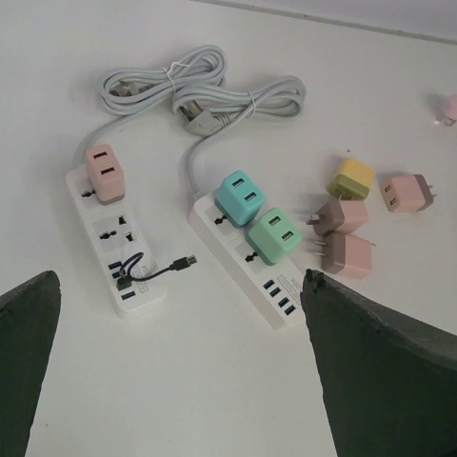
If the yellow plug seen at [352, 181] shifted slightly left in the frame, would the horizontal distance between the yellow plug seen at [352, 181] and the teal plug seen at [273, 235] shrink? yes
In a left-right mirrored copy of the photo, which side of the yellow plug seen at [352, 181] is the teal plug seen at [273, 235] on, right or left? right
